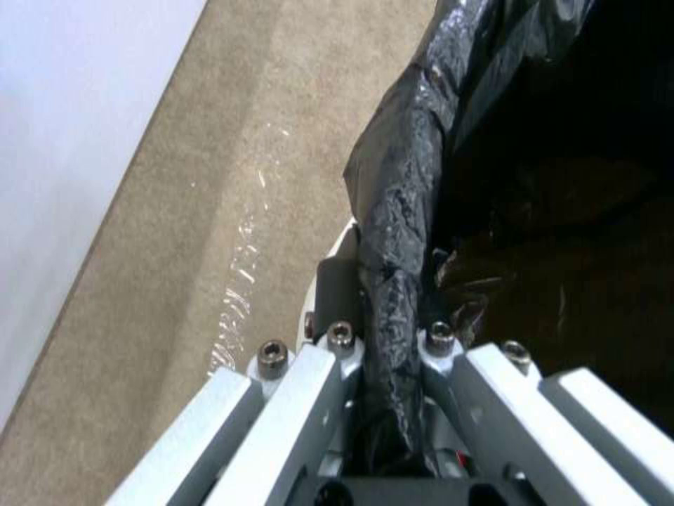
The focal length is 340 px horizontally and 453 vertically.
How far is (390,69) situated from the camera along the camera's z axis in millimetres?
745

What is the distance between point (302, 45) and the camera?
28.07 inches

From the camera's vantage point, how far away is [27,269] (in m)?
0.353

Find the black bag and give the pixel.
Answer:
(399,232)

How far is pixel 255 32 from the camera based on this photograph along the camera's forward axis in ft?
2.287

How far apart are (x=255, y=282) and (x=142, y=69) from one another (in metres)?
0.287

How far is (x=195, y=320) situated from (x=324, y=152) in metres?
0.308

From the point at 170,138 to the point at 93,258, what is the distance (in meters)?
0.185

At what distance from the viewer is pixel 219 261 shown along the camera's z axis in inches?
19.81

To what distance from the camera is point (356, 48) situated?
0.743 metres

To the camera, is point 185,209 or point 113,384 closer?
point 113,384

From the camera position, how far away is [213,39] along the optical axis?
66.3 centimetres

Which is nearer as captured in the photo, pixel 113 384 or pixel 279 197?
pixel 113 384

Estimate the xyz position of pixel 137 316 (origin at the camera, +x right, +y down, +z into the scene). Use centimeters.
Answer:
(-26.3, 6.3, 45.1)

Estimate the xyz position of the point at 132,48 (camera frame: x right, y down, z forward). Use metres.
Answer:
(-0.278, -0.209, 0.465)

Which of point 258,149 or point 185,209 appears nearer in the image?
point 185,209

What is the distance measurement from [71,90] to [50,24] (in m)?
0.054

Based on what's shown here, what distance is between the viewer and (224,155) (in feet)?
1.874
